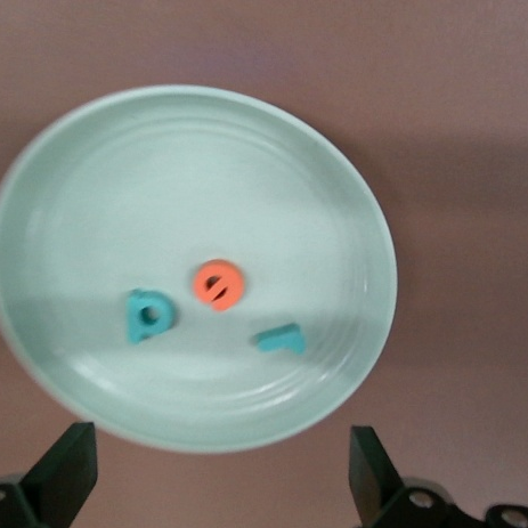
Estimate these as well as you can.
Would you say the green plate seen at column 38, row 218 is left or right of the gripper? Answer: Left.
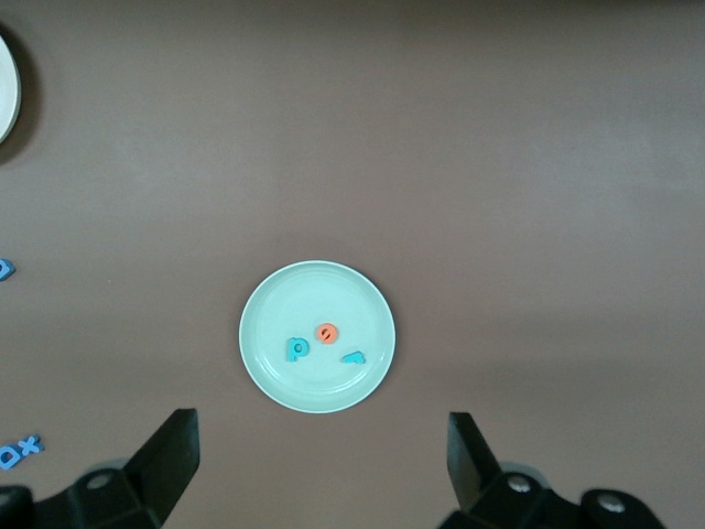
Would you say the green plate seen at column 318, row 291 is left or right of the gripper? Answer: Left.
